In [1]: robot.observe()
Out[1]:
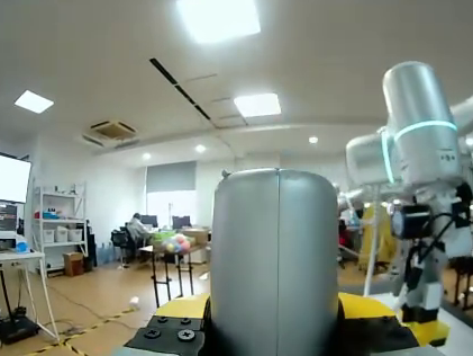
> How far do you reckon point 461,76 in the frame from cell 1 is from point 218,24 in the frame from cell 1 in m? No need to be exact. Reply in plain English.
Looks like 3.0 m.
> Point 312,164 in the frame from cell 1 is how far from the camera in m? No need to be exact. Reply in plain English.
It's roughly 5.0 m from the lens.
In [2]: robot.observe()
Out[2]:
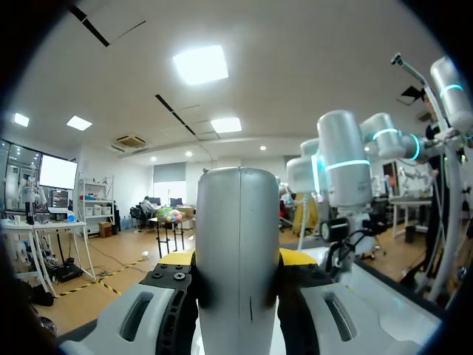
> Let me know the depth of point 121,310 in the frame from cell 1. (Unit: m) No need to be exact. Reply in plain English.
Approximately 2.2 m.
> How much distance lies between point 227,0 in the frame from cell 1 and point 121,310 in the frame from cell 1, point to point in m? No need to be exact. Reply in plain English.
About 3.1 m apart.
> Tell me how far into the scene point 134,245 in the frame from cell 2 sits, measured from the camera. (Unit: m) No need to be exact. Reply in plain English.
About 2.7 m from the camera.
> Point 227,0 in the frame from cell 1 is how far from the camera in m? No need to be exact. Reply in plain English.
Its depth is about 1.4 m.
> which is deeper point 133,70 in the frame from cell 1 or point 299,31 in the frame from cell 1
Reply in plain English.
Point 133,70 in the frame from cell 1 is the farther one.
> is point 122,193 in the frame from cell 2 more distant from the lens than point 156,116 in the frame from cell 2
yes
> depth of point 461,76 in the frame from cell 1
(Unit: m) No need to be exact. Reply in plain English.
It's about 1.8 m away.
